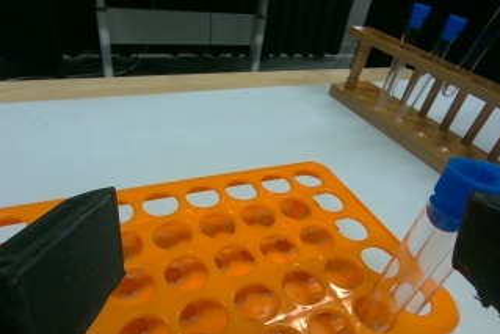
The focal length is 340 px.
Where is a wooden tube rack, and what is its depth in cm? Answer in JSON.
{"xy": [422, 135], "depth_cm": 37.0}
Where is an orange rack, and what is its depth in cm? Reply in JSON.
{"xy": [256, 245], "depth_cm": 16.1}
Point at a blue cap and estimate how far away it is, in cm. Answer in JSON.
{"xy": [469, 176], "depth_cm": 9.1}
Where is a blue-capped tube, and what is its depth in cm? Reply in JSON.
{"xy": [417, 22], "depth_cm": 34.2}
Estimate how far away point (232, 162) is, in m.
0.297
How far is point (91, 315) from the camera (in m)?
0.074
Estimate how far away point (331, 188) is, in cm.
20.5
